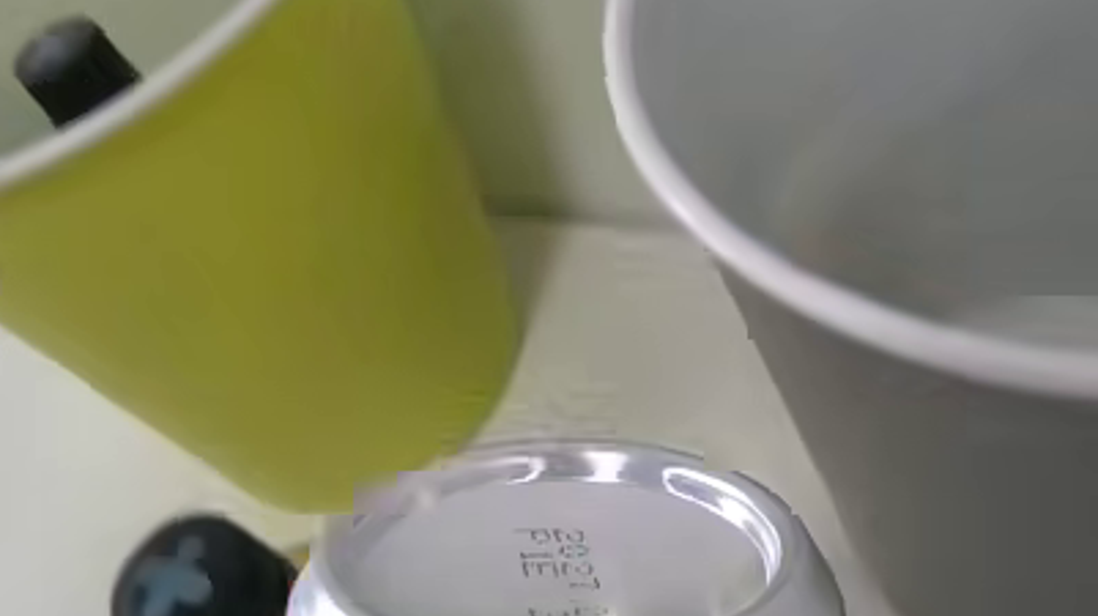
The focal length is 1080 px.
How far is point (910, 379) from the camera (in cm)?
17.4
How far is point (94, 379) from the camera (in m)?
0.361
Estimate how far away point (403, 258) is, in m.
0.375
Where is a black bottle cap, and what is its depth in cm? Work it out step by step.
Position in the image: (72, 67)
Edge pixels: (36, 98), (108, 39)
Size in pixels = √((108 − 36)² + (98 − 39)²) = 93 px
True size ≈ 2.9 cm
Depth = focal length × true size ÷ size in pixels = 1080 × 2.9 ÷ 93 = 33.7 cm
